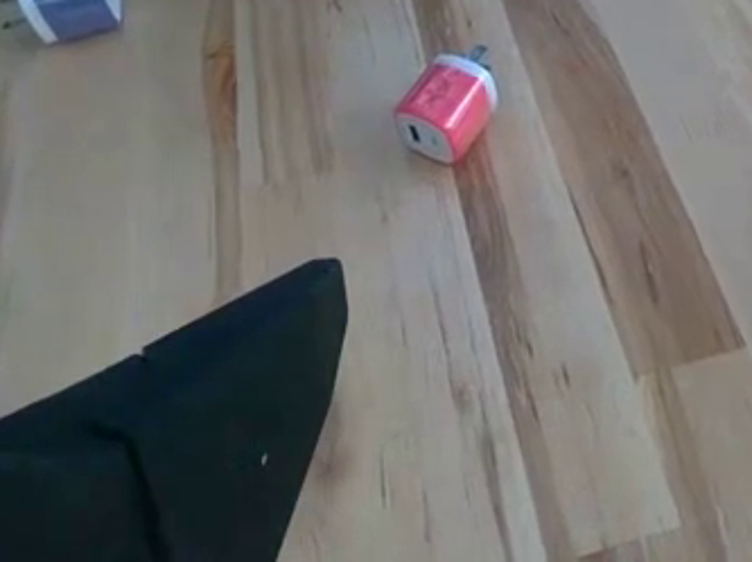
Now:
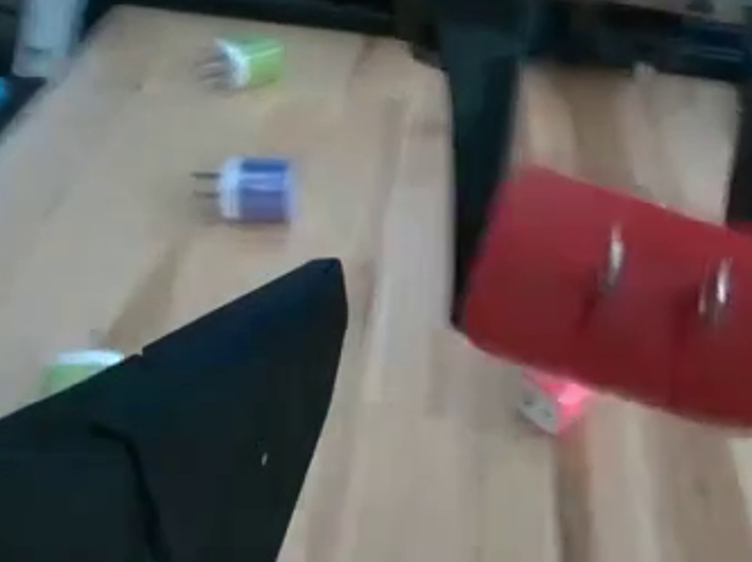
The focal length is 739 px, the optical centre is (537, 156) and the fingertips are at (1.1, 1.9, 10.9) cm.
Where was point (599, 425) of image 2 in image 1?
[497, 140]
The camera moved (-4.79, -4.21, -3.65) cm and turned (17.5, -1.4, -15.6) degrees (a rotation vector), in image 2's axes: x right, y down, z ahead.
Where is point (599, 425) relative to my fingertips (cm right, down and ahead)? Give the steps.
In image 1: (497, 140)
Lens distortion: small
With the camera's turn undone = (497, 140) rotated by (-17.5, 1.4, 15.6) degrees = (488, 360)
Shift in x = 488 - 599 = -111 px
Pixels from centre = 488 - 537 = -49 px
Depth = (focal length * move right - pixels from centre * move ahead) / shift = (739 * (-4.79) - (-49) * (-3.65)) / (-111) = (-3539.81 - 178.85) / (-111) = -3718.66 / (-111) = 33.5 cm
Right of the camera = (x - centre x) * depth / focal length = (599 - 537) * 33.5 / 739 = 2.8 cm
Down from the camera = (y - centre y) * depth / focal length = (425 - 156) * 33.5 / 739 = 12.2 cm
From the fingertips = (right, down, depth) - fingertips = (2.8, 12.2, 33.5) - (1.1, 1.9, 10.9) = (1.7, 10.3, 22.6) cm
Between the fingers? no
